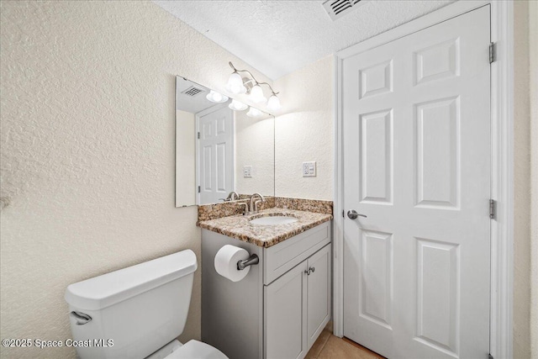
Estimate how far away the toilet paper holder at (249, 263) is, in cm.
94.8
